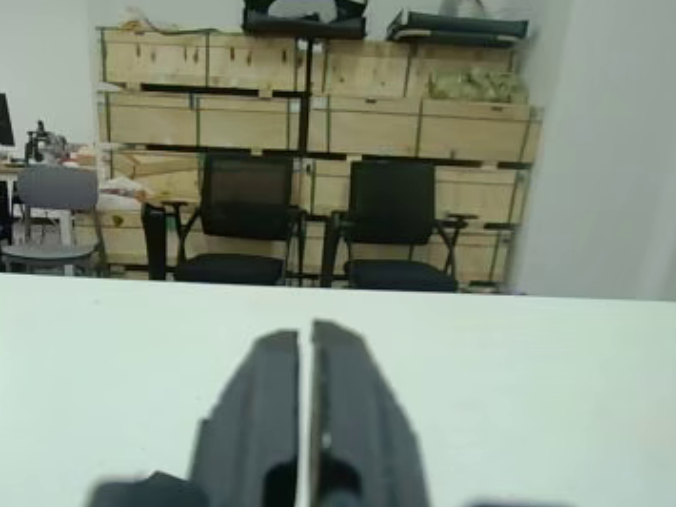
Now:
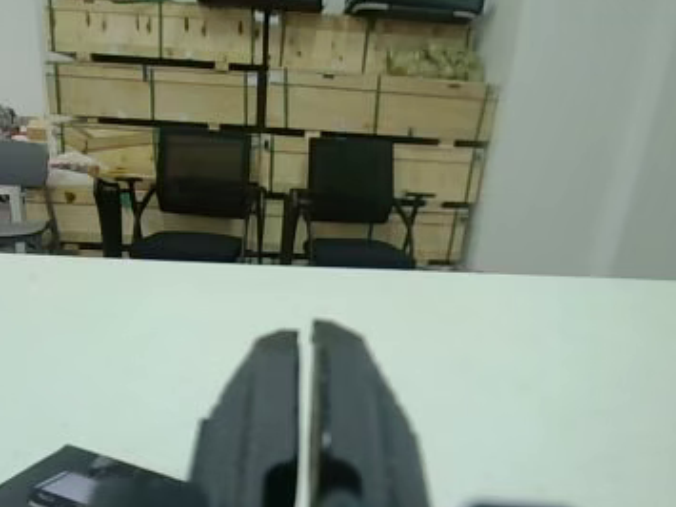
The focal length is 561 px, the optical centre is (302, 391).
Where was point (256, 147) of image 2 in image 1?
[298, 171]
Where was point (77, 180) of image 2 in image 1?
[125, 204]
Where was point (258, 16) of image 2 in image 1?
[301, 44]
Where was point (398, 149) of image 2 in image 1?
[440, 171]
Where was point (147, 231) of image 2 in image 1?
[191, 253]
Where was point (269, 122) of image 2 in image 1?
[311, 147]
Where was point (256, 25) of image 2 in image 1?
[299, 54]
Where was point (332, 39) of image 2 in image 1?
[374, 65]
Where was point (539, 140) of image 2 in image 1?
[585, 161]
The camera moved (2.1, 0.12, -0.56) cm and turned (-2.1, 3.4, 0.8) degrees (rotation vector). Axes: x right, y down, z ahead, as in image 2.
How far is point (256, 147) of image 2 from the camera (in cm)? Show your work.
Same point in image 1: (298, 171)
Lens distortion: small
With the camera's turn undone = (298, 171) rotated by (2.1, -3.4, -0.8) degrees = (261, 147)
Shift in x = 261 - 256 = 5 px, too small to triangulate
Depth by eye ≈ 273.0 cm
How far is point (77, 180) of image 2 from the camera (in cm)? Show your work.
Same point in image 1: (125, 204)
Lens distortion: small
With the camera's turn undone = (125, 204) rotated by (2.1, -3.4, -0.8) degrees = (82, 179)
Shift in x = 82 - 77 = 5 px, too small to triangulate
Depth by eye ≈ 257.8 cm
